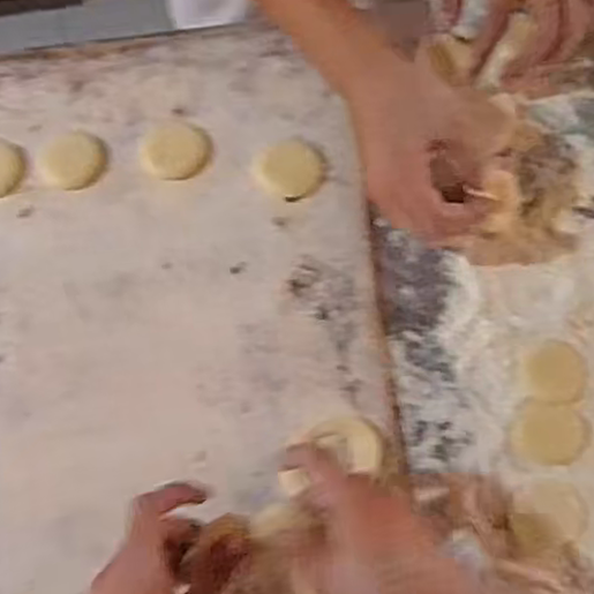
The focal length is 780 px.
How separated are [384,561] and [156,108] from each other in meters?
0.428

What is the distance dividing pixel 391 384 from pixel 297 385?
0.237 feet

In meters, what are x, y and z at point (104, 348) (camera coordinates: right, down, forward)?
(-0.145, 0.041, 0.604)

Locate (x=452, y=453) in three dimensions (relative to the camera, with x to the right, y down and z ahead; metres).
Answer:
(0.116, 0.117, 0.566)

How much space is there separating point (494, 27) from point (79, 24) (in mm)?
1527

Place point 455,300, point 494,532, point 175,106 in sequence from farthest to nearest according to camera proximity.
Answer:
point 175,106, point 455,300, point 494,532

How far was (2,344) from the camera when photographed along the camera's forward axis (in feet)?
2.005

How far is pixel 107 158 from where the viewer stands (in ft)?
2.177

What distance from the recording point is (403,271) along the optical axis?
2.040 ft

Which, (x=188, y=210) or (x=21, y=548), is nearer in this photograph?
(x=21, y=548)

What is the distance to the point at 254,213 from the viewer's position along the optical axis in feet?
2.087

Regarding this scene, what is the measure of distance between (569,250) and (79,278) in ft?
1.270

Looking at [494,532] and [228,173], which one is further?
[228,173]

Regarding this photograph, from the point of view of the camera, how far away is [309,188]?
643mm

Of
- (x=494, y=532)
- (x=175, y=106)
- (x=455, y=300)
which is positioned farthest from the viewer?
(x=175, y=106)

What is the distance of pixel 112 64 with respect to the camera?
694 mm

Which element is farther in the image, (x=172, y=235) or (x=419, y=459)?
(x=172, y=235)

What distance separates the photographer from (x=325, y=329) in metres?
0.602

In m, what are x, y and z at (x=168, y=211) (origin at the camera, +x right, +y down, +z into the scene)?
(-0.101, -0.067, 0.644)

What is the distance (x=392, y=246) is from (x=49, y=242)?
27.1cm

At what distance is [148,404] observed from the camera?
592 mm

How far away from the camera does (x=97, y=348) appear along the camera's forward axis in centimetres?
60.4

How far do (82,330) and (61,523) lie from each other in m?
0.145
